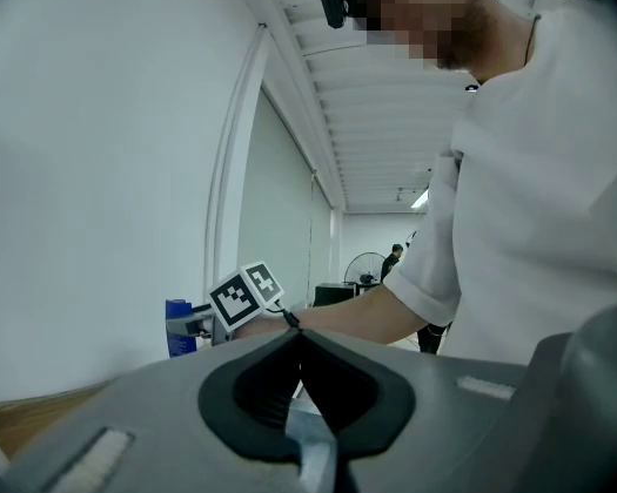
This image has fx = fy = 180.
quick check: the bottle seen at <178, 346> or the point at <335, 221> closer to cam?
bottle seen at <178, 346>

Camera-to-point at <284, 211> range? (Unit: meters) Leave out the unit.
1.77

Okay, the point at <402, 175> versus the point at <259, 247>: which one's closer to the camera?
point at <259, 247>

